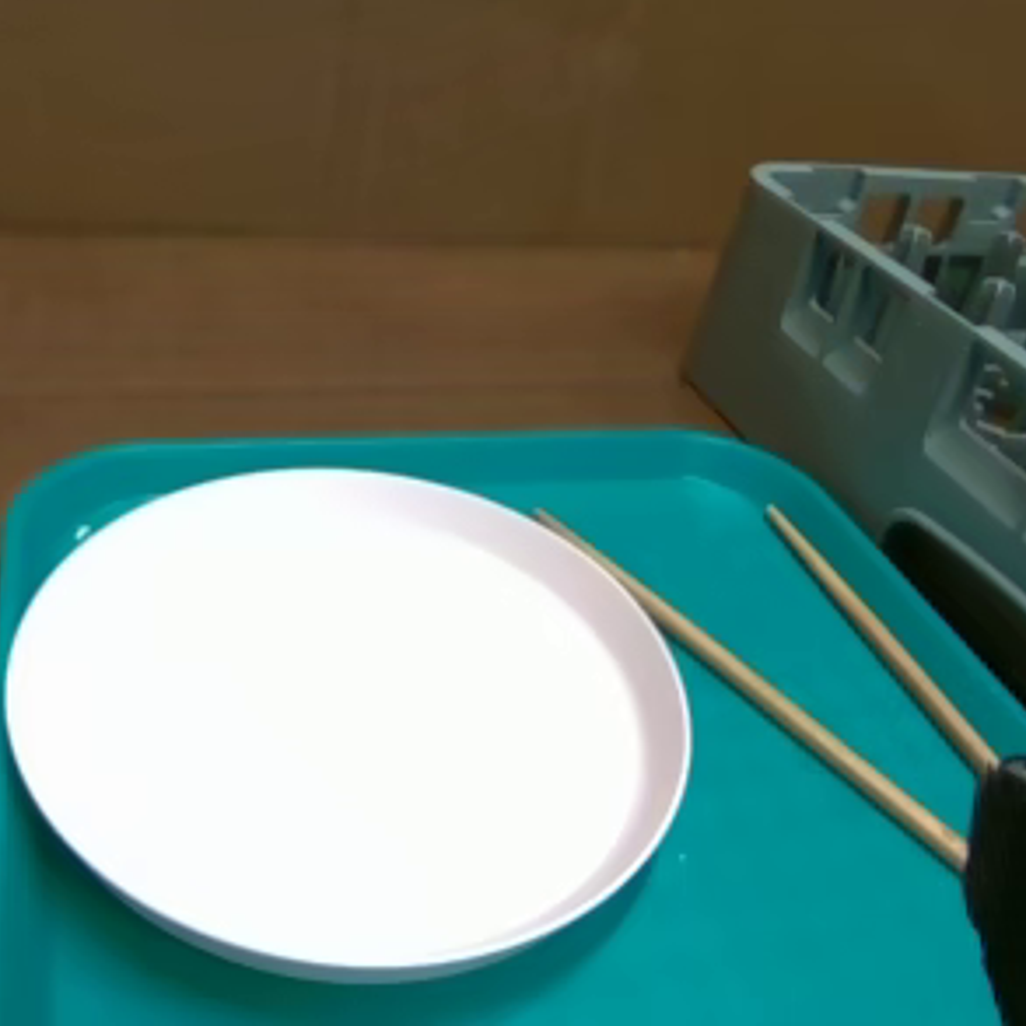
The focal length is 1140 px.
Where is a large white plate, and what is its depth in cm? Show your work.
Pixel: (351, 723)
Edge pixels: (8, 724), (688, 724)
Size in the image = 688 − 8 = 680 px
Actual size ≈ 18.4 cm
Distance from the camera = focal length × actual size / size in the image = 1140 × 18.4 / 680 = 30.8 cm
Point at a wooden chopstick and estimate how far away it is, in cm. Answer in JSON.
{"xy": [744, 677], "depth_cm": 36.1}
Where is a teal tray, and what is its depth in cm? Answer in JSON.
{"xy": [789, 915], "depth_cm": 29.2}
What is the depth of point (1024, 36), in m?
0.69
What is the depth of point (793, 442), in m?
0.48
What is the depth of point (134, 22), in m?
0.56
